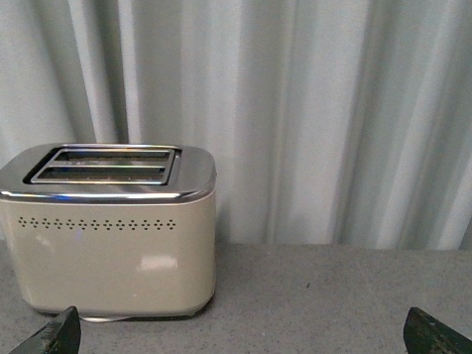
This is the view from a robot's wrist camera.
Query: How far away is the toaster seen at (x=107, y=235) from the hand's fingertips?
Result: The gap is 0.341 meters.
